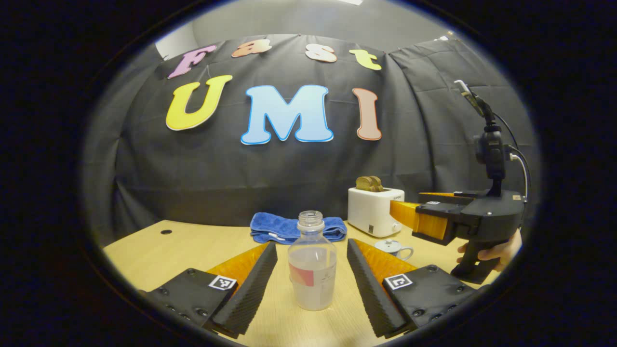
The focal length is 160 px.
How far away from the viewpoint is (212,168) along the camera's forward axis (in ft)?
1.811

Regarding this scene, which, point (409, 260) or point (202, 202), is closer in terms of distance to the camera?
point (409, 260)

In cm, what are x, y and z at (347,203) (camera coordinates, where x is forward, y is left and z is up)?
(63.2, -16.8, -12.3)

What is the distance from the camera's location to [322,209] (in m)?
0.616

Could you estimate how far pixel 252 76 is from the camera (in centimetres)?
56.4

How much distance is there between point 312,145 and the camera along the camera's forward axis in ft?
1.965

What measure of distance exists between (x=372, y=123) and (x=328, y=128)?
235 mm

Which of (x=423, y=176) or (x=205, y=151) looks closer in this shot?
(x=205, y=151)

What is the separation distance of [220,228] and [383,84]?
46.97 inches

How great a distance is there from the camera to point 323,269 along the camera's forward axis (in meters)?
0.155

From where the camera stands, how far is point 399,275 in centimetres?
6.3

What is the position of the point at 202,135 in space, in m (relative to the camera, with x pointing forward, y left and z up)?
(0.542, 0.468, 0.212)

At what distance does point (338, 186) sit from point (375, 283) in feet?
1.844

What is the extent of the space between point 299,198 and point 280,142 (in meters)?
0.260

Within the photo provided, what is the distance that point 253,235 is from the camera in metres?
0.518

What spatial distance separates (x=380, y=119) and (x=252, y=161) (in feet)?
2.087

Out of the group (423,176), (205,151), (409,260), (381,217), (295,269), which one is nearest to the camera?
(295,269)

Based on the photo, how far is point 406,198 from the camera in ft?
2.201

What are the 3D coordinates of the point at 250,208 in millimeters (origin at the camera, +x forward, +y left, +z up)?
(576, 230, -140)

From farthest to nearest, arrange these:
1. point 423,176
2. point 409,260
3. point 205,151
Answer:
1. point 423,176
2. point 205,151
3. point 409,260

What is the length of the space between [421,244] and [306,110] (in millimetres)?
714

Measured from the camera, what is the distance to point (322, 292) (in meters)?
0.159

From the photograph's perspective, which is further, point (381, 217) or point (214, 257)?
point (381, 217)
